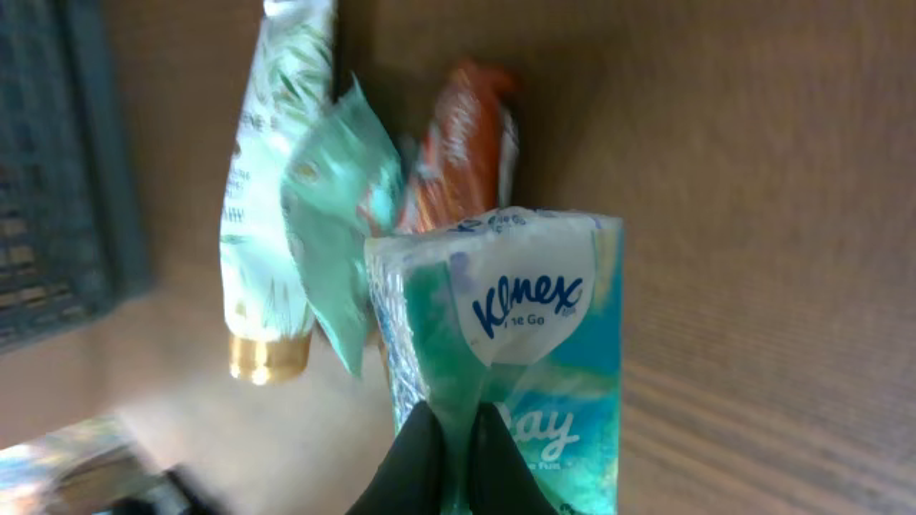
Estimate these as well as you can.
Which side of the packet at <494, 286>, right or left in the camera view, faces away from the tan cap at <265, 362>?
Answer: right
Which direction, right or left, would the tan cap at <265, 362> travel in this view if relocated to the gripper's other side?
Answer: right
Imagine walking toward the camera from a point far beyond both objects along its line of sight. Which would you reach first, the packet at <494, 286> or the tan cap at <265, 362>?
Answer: the tan cap
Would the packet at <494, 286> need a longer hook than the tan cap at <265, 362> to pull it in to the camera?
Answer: no
